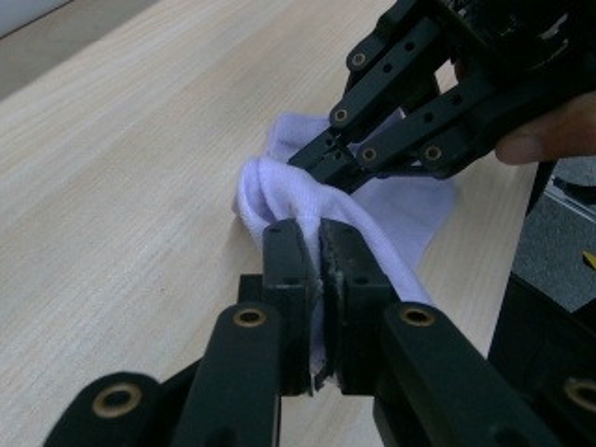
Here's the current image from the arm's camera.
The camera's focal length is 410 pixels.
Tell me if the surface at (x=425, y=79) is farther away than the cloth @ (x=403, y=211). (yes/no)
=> No
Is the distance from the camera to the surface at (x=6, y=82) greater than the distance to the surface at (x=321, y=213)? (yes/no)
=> Yes
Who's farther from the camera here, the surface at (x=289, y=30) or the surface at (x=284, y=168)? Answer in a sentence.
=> The surface at (x=289, y=30) is further away.
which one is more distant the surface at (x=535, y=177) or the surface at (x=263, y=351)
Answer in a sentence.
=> The surface at (x=535, y=177) is further.
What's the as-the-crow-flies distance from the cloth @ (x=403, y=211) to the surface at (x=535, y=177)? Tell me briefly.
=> 11.1 cm
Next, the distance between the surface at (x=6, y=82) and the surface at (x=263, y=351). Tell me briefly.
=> Around 19.3 cm, point to point.
